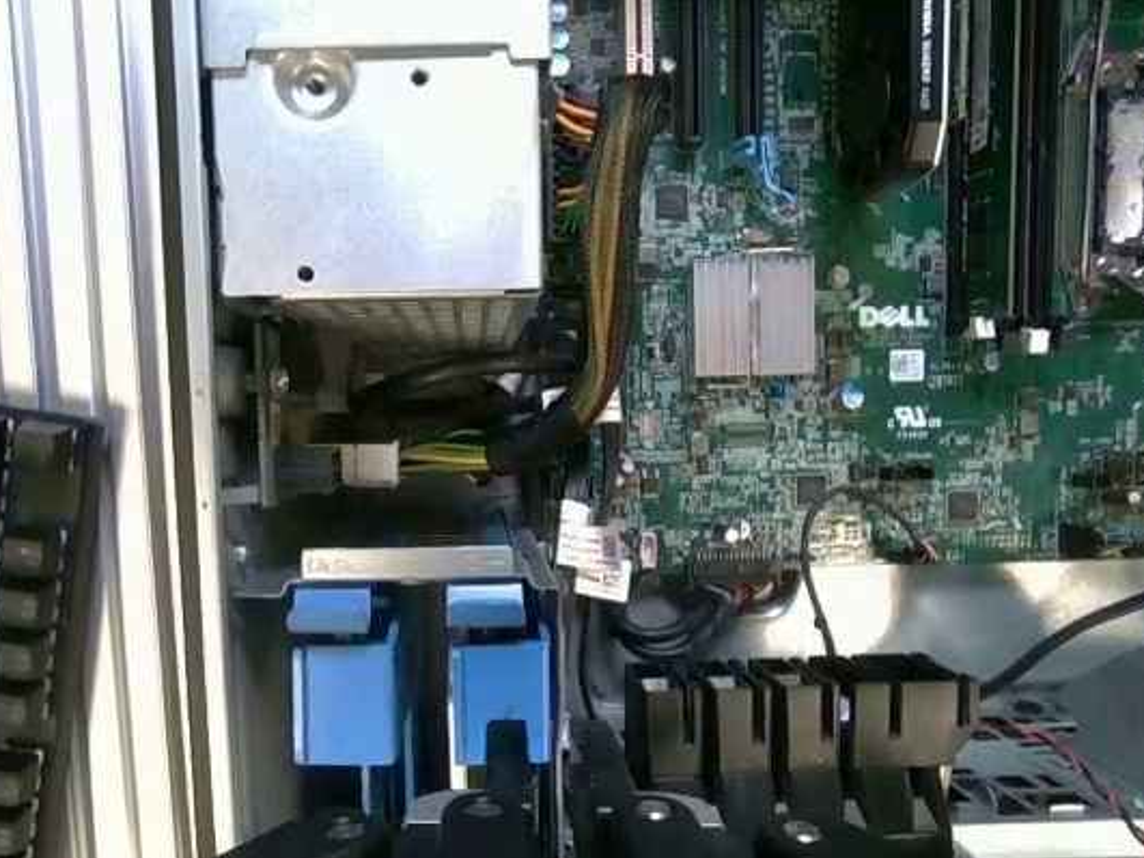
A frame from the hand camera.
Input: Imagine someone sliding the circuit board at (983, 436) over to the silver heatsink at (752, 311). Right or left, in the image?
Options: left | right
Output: left
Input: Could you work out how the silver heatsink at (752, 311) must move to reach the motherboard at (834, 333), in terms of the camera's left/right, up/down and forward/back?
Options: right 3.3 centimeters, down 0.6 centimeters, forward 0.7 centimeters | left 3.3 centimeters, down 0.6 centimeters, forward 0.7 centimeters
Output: right 3.3 centimeters, down 0.6 centimeters, forward 0.7 centimeters
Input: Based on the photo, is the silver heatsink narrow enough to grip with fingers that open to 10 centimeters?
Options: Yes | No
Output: Yes
